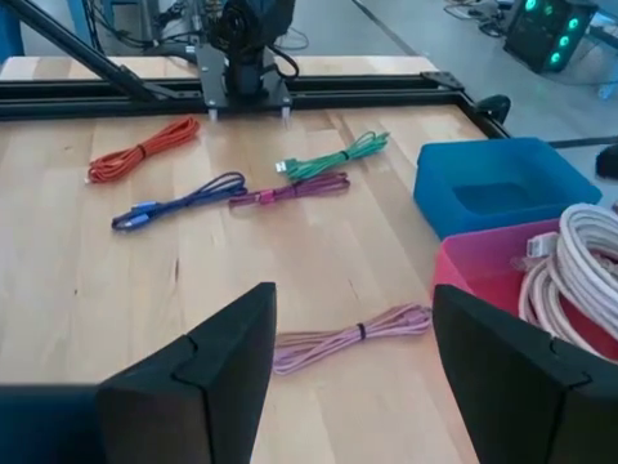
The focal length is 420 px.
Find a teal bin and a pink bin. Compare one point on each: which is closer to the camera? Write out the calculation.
Teal bin: at (500, 182), depth ≈ 57.4 cm
Pink bin: at (478, 257), depth ≈ 41.3 cm
Depths: 41.3 < 57.4
Closer to the camera: pink bin
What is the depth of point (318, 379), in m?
0.346
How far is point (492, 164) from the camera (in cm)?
55.9
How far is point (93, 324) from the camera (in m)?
0.357
